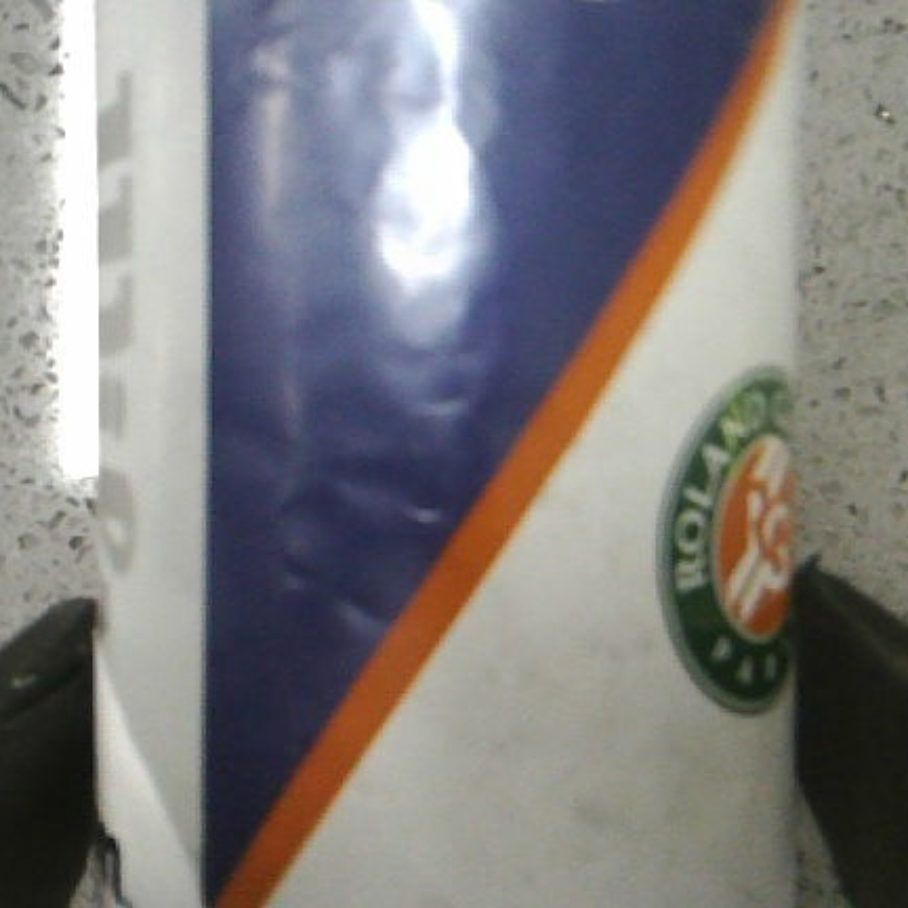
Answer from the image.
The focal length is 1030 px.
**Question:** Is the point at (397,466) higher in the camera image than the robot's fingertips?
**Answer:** Yes.

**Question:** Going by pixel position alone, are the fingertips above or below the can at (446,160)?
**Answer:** In the picture, the fingertips are below the can at (446,160).

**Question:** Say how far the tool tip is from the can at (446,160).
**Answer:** It's 6.4 centimeters.

